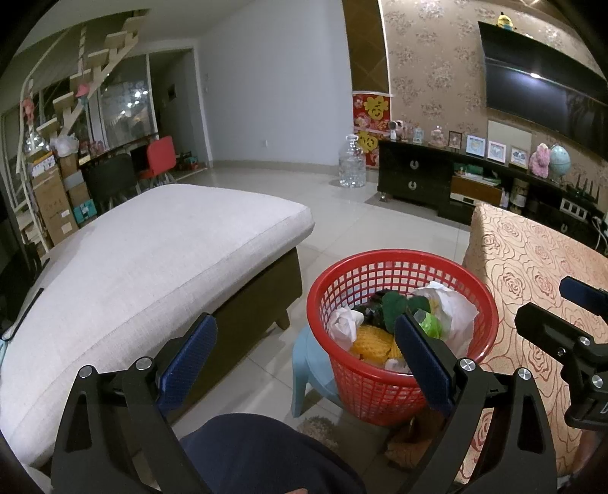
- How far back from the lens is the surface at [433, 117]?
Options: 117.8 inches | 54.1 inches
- 54.1 inches
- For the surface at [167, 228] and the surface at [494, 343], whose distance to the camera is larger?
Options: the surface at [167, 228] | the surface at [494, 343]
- the surface at [167, 228]
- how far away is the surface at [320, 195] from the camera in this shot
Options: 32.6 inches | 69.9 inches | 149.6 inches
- 69.9 inches
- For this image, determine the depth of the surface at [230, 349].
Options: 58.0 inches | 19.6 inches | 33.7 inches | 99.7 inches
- 19.6 inches
